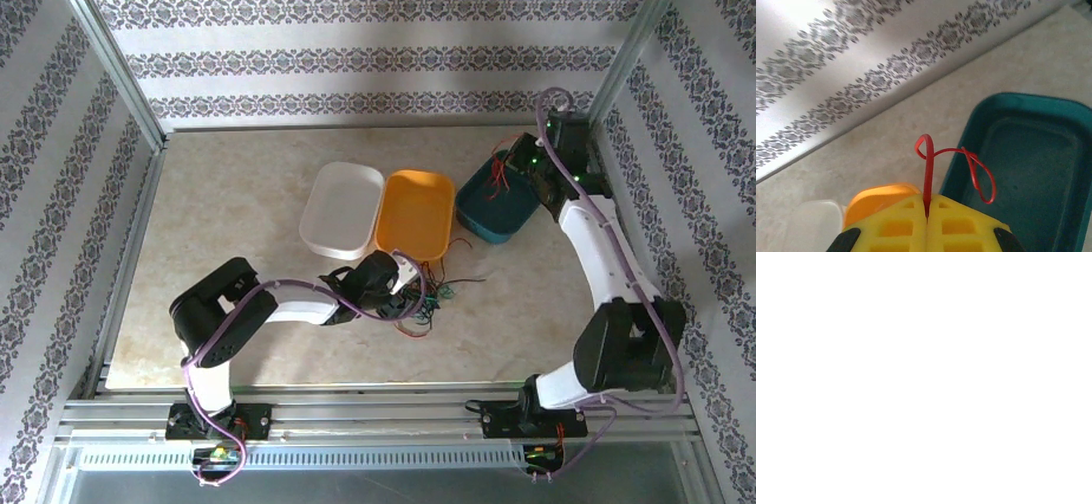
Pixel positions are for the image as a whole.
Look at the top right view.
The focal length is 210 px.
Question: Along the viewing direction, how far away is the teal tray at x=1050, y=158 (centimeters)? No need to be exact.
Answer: 30

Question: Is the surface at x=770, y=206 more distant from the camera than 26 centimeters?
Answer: Yes

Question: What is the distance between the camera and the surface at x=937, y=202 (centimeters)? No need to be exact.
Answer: 8

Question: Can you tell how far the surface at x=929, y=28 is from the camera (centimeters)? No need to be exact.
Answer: 38

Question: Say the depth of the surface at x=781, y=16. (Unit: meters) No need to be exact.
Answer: 0.31

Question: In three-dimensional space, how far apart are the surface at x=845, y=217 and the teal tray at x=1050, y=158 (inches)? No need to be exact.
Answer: 13

